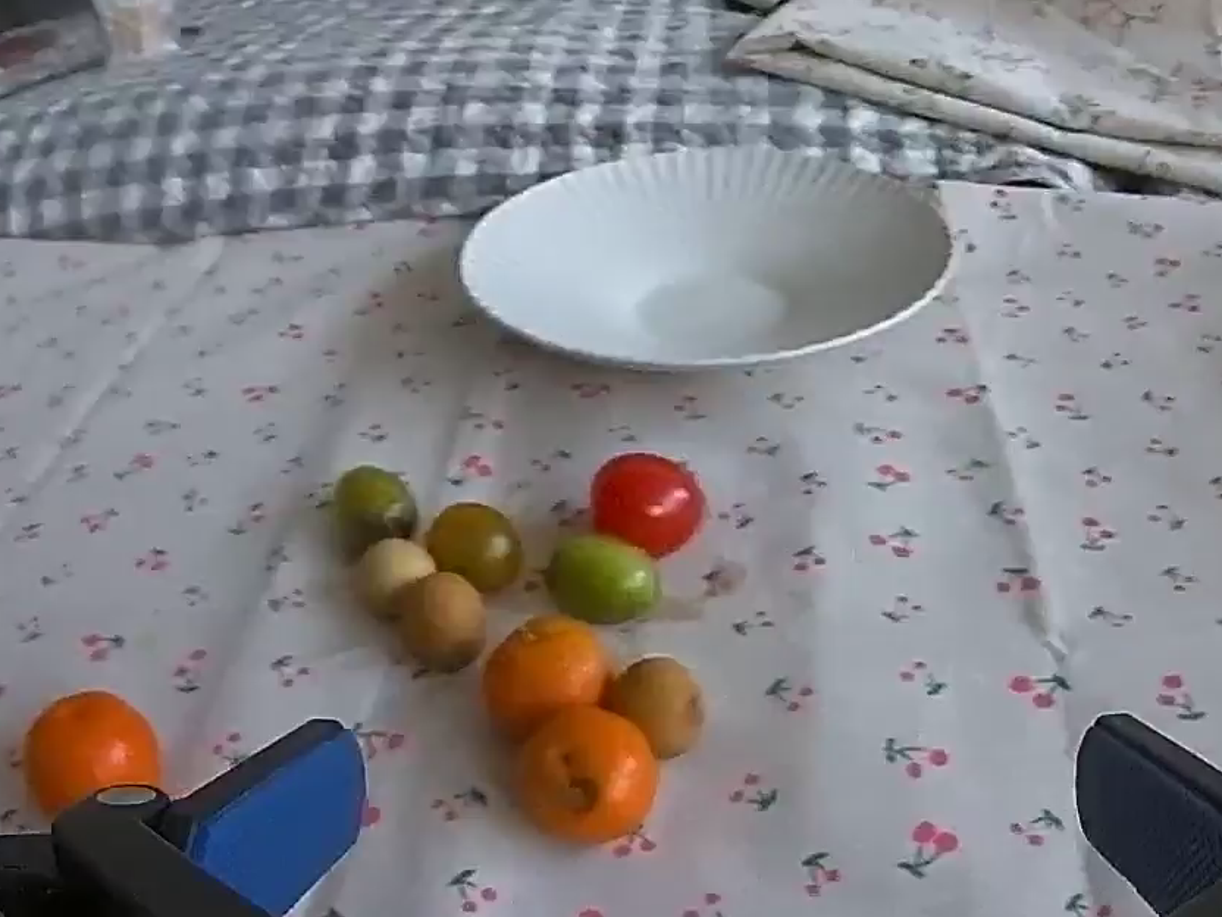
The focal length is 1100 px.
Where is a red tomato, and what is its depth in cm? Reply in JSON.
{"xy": [644, 498], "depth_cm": 35.2}
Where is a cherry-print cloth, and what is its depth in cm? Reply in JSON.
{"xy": [1158, 465], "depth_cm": 39.0}
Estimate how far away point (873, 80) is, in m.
0.593
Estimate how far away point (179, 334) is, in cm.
50.2
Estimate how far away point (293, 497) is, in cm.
39.1
